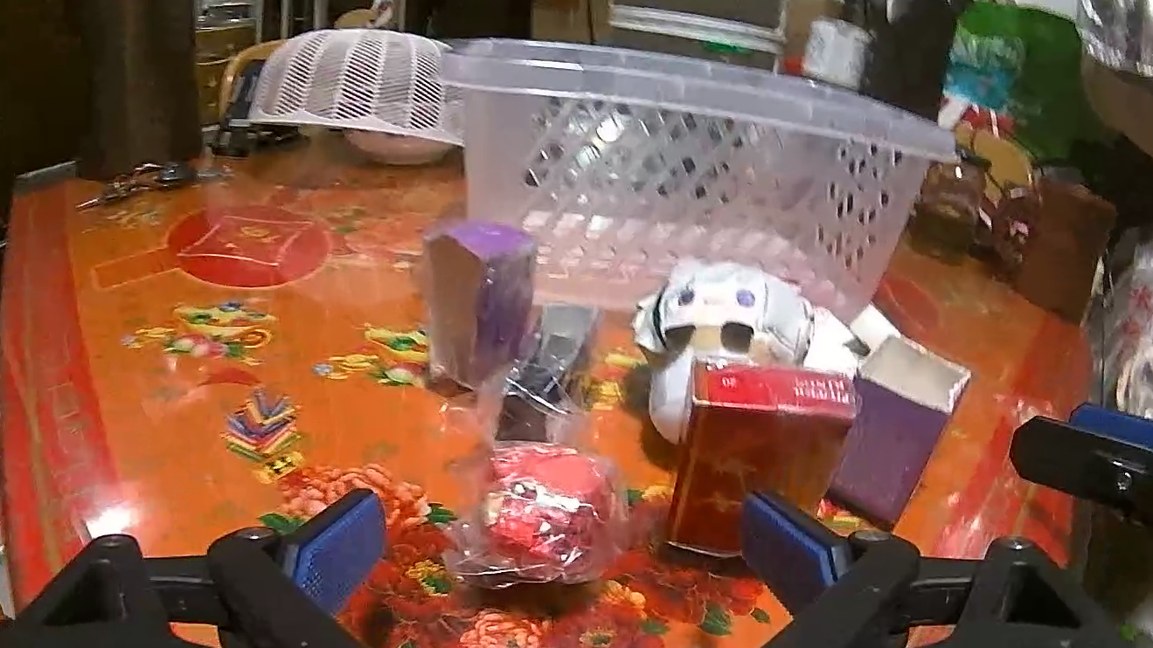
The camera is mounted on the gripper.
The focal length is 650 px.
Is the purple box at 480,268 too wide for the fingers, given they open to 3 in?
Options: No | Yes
No
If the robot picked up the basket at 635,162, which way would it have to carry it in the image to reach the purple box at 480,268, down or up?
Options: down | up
down
